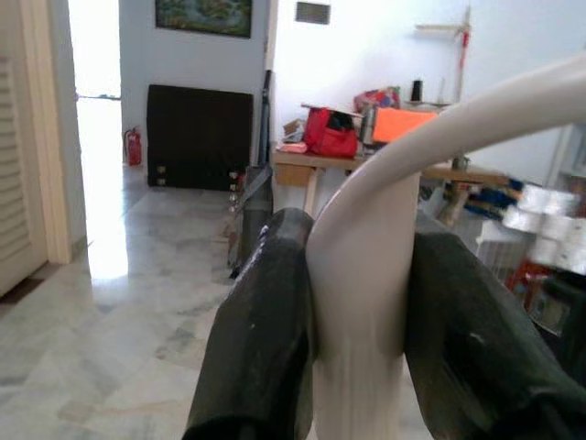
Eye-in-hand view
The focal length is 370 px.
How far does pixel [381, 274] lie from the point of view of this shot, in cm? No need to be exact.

~7cm

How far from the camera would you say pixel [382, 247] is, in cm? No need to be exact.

~6cm

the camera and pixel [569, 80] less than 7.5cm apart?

yes

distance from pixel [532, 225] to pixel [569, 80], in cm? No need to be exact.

~156cm

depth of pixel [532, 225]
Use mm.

~1365mm

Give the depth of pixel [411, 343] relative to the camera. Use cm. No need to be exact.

~7cm

